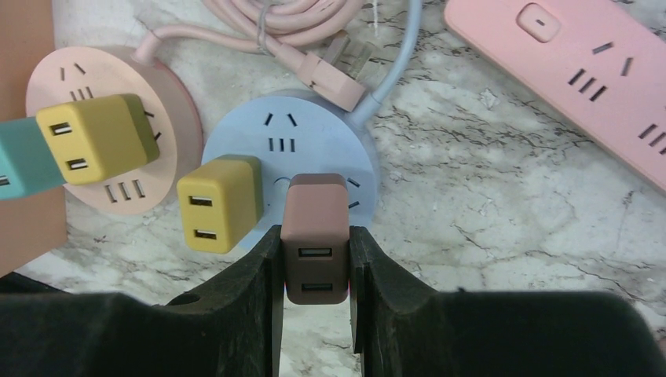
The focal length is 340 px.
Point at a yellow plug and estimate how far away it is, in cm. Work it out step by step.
Location: (96, 129)
Edges: (85, 100), (112, 177)
Span in the image = sqrt((112 - 85)**2 + (177 - 100)**2) = 82 px
Physical span ~ 3.9 cm
Distance = focal length * physical span / span in the image = 340 * 3.9 / 82 = 16.2 cm
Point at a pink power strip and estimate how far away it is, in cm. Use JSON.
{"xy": [572, 46], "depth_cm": 14.9}
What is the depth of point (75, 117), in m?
0.16
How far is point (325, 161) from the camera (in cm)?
19.0
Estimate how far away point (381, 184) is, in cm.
21.9
